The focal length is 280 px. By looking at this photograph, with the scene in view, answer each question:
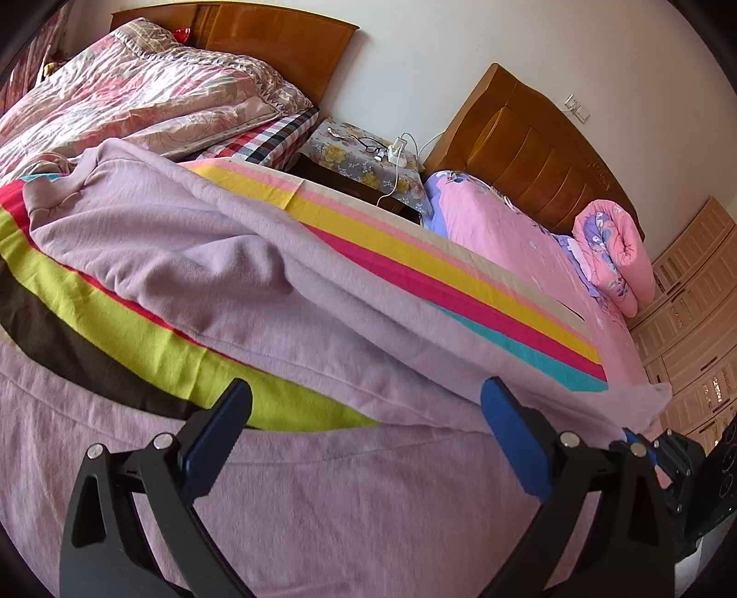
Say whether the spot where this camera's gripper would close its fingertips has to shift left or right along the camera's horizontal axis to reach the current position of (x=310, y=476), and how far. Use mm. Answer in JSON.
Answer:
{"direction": "left", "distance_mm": 36}

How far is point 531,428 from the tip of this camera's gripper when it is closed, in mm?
78

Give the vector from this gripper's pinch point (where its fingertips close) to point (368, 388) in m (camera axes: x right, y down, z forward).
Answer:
(0.001, 0.026, 0.065)

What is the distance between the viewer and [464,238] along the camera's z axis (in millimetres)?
855

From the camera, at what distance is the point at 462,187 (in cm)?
103.1

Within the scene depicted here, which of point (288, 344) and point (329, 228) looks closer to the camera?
point (288, 344)

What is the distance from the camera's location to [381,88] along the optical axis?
1.075 m

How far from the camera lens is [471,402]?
0.713 ft

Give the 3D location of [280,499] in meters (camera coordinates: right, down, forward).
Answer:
(-0.054, 0.123, 0.140)

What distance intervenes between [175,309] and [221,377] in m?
0.060

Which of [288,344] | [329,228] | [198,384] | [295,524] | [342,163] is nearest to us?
[295,524]

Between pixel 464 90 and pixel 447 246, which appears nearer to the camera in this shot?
pixel 447 246

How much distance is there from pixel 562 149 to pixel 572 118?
250 millimetres

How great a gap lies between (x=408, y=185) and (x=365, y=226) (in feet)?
2.655

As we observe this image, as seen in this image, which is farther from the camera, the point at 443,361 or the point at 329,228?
the point at 329,228

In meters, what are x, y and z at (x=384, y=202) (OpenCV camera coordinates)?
(0.070, -0.409, 1.110)

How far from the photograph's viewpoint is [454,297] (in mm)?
344

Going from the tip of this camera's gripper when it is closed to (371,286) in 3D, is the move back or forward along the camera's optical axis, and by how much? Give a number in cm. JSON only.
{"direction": "forward", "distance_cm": 5.6}

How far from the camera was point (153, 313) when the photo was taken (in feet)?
0.548

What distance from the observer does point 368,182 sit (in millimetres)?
1030

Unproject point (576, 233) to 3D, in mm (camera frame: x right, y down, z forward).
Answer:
(1211, -402, 1290)

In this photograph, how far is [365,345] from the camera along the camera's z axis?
22.8 centimetres

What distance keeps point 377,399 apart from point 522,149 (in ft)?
4.691

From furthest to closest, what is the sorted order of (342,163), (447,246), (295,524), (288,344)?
(342,163) > (447,246) > (288,344) > (295,524)

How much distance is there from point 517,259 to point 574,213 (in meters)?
0.964

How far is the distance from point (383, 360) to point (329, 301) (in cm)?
6.3

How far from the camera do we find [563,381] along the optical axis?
364 millimetres
